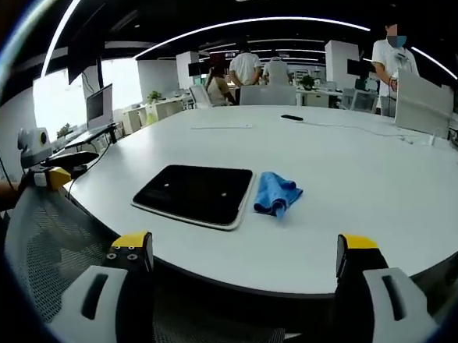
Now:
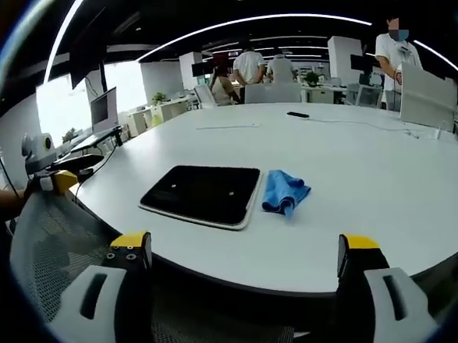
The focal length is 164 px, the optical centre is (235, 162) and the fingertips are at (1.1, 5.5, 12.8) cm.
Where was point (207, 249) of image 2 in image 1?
[199, 249]
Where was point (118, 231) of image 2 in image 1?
[111, 229]
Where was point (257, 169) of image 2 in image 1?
[250, 170]
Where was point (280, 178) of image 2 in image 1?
[272, 181]
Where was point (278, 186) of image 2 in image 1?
[270, 188]
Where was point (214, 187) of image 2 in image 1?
[207, 187]
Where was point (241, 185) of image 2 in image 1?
[234, 186]
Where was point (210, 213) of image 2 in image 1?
[202, 213]
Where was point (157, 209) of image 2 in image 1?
[149, 207]
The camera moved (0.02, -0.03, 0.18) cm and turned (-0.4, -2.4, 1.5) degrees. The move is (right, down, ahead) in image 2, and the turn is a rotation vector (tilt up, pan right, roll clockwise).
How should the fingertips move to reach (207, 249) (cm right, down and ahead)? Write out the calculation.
In image 1: (199, 249)
Lens distortion: too large to triangulate
Depth by eye ≈ 19.2 cm
Right of the camera ≈ -3.7 cm
Down from the camera ≈ 11.6 cm
From the fingertips = (right, down, depth) - fingertips = (-3.7, 11.6, 19.2) - (1.1, 5.5, 12.8) = (-4.8, 6.1, 6.4) cm
Between the fingers? no
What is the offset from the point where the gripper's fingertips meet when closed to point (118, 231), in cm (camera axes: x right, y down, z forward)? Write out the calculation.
In image 1: (111, 229)
Lens distortion: too large to triangulate
Depth by eye ≈ 22.6 cm
Right of the camera ≈ -21.6 cm
Down from the camera ≈ 12.9 cm
From the fingertips = (right, down, depth) - fingertips = (-21.6, 12.9, 22.6) - (1.1, 5.5, 12.8) = (-22.7, 7.4, 9.8) cm
Between the fingers? no
